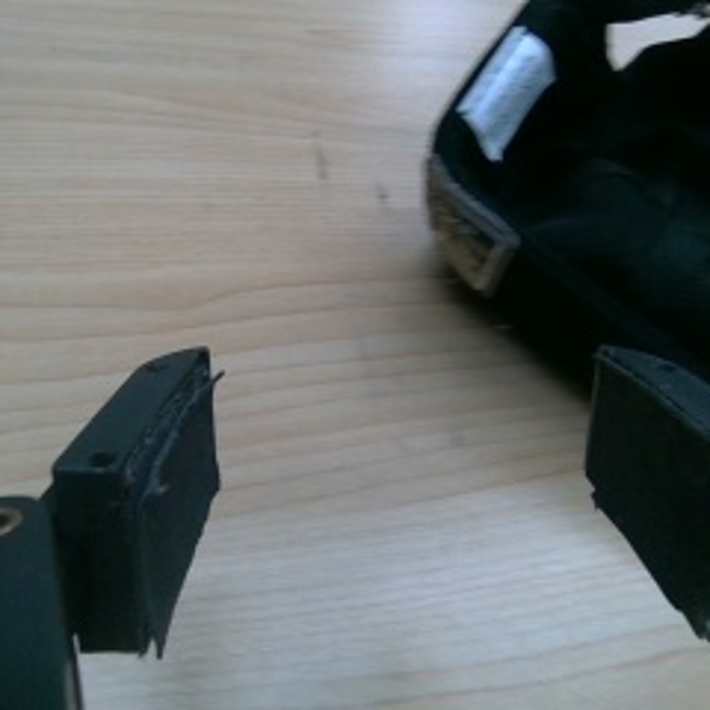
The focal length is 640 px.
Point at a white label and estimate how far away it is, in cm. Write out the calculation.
Location: (519, 75)
Edge pixels: (481, 76), (530, 109)
Span in pixels = sqrt((530 - 481)^2 + (109 - 76)^2) = 59 px
Actual span: about 1.6 cm
Distance from the camera = focal length * actual span / span in pixels = 640 * 1.6 / 59 = 17.4 cm
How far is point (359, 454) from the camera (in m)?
0.171
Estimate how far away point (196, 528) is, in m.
0.091
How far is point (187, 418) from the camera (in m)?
0.086
